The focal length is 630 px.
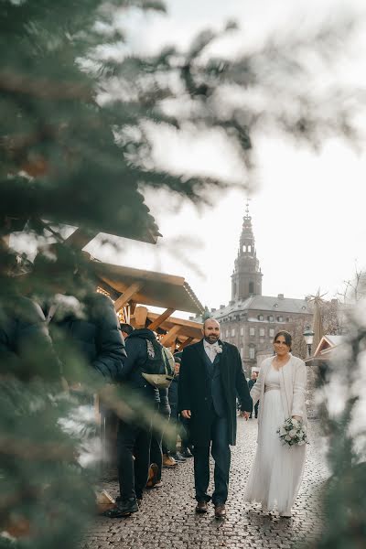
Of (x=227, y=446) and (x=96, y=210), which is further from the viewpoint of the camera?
(x=227, y=446)

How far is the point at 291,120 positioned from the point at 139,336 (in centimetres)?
477

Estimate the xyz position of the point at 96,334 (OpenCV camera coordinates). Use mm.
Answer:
(-407, 282, 2965)

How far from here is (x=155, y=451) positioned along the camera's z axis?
277 inches

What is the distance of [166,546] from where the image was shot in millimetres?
4309

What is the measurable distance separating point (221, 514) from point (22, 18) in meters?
5.05

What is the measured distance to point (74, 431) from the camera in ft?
4.09

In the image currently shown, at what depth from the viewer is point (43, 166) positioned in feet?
4.09

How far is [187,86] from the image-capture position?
1398 mm

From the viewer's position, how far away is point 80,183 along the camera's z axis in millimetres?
1237

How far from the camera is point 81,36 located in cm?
126

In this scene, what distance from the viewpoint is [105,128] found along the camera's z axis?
51.6 inches

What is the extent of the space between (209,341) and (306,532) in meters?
4.98

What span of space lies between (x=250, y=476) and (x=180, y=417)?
0.91m

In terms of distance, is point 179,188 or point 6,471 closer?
point 6,471

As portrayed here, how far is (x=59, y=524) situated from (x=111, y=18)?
98 centimetres

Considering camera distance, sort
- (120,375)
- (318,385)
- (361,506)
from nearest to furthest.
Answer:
1. (361,506)
2. (318,385)
3. (120,375)

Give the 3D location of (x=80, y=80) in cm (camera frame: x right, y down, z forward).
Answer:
(-20, -39, 125)

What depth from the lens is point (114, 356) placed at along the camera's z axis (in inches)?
137

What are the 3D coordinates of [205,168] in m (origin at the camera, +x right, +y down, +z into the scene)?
(0.05, -0.23, 1.40)

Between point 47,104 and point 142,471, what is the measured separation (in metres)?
5.33

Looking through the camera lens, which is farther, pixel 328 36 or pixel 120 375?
pixel 120 375

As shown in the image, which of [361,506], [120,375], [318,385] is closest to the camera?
[361,506]
